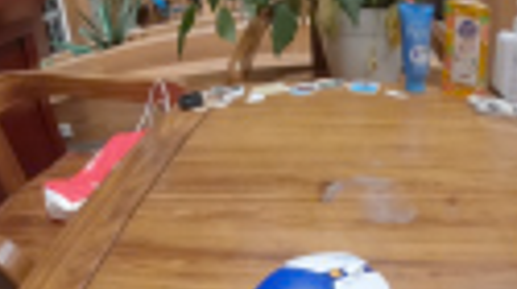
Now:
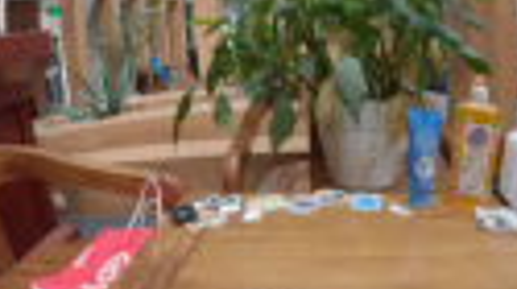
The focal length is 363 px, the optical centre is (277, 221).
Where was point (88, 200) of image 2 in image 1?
[95, 125]
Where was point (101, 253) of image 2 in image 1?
[110, 156]
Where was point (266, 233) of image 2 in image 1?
[269, 110]
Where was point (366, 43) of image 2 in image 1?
out of view
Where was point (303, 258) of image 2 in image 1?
[304, 126]
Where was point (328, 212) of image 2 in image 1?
[328, 94]
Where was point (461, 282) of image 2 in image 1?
[454, 147]
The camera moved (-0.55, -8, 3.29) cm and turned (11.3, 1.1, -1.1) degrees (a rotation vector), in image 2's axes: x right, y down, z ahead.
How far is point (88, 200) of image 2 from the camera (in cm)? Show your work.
Same point in image 1: (95, 125)
Lens distortion: too large to triangulate
Depth by eye ≈ 198.1 cm
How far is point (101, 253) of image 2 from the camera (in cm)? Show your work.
Same point in image 1: (110, 156)
Lens distortion: too large to triangulate
Depth by eye ≈ 75.4 cm
